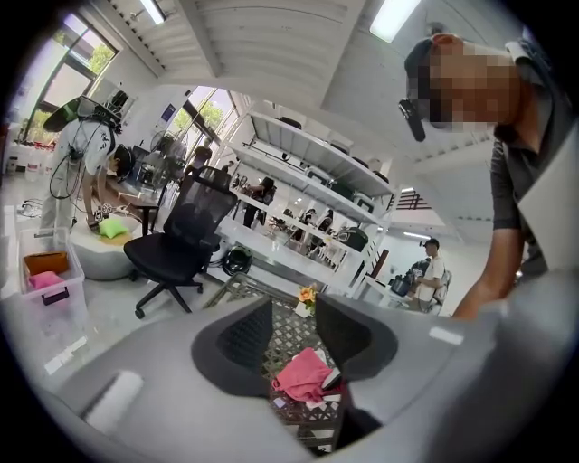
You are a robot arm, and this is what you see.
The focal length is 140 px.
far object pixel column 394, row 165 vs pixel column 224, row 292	Pixel column 394, row 165
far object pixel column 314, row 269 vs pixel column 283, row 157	Pixel column 283, row 157
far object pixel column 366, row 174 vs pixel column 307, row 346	Pixel column 366, row 174
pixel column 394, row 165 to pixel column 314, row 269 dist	6.9 feet
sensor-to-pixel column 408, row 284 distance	4.8 feet
